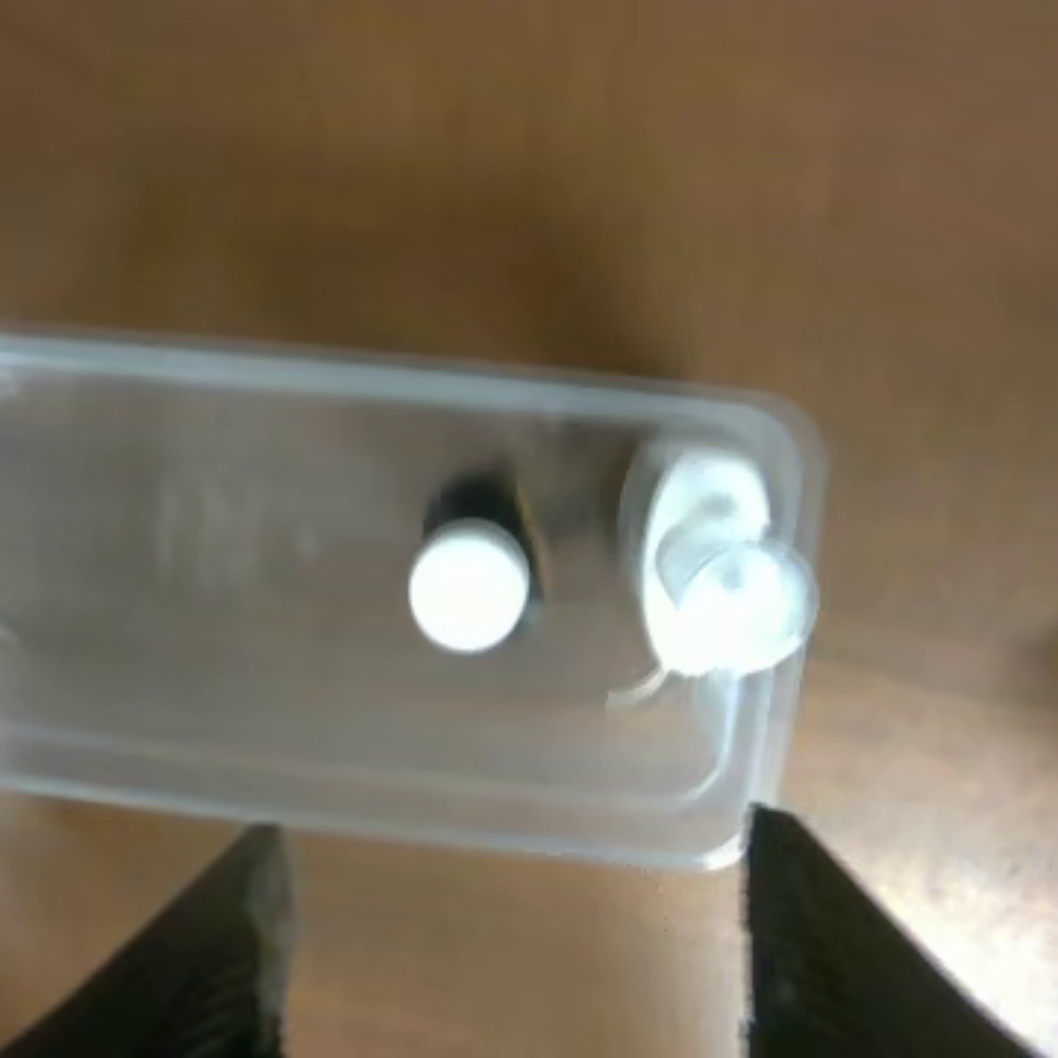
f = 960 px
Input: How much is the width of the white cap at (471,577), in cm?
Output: Best guess: 3.1 centimetres.
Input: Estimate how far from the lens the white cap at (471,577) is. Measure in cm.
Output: Around 24.3 centimetres.
